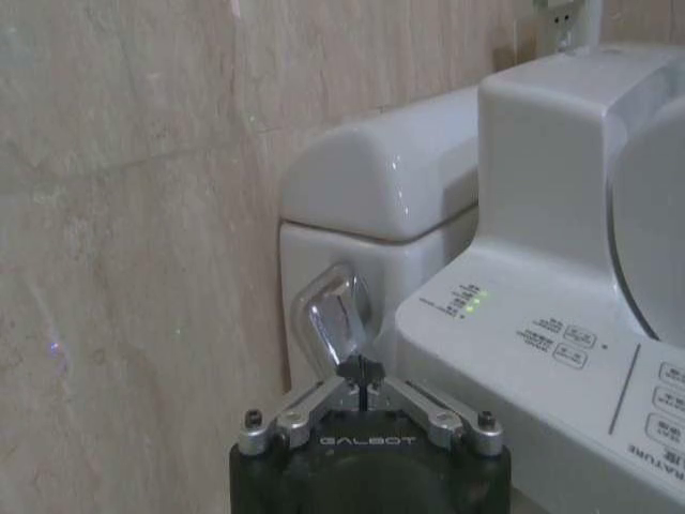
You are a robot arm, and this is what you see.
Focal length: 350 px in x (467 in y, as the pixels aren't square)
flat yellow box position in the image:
Not in frame.
pixel of the button panel:
x=557, y=387
pixel of the tank:
x=375, y=178
